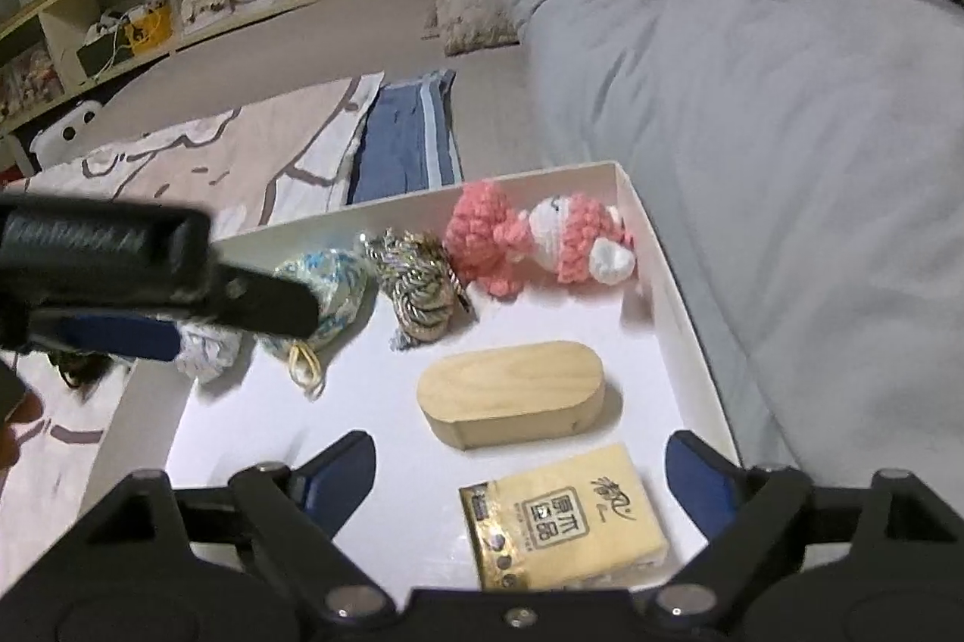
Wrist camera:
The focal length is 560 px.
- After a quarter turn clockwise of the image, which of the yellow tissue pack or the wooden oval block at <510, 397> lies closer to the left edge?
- the yellow tissue pack
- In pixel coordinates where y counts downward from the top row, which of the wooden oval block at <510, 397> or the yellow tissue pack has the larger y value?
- the yellow tissue pack
